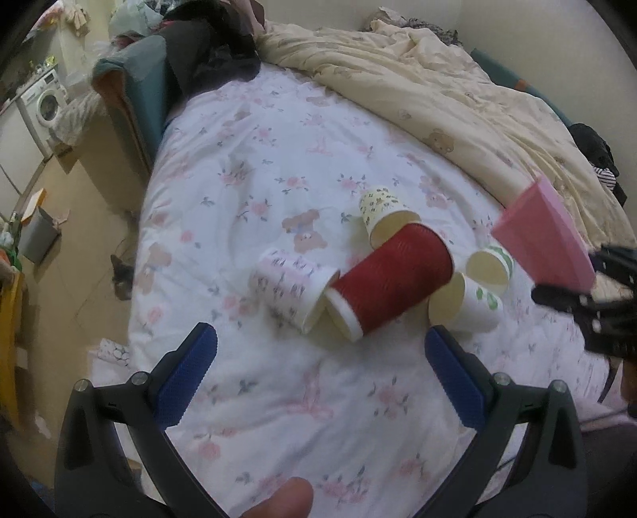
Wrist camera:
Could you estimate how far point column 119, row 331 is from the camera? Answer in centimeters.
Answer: 61.8 centimeters
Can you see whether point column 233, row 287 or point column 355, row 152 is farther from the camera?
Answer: Point column 355, row 152
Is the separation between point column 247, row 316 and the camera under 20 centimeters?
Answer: No
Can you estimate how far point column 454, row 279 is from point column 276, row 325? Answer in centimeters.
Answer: 20.1 centimeters
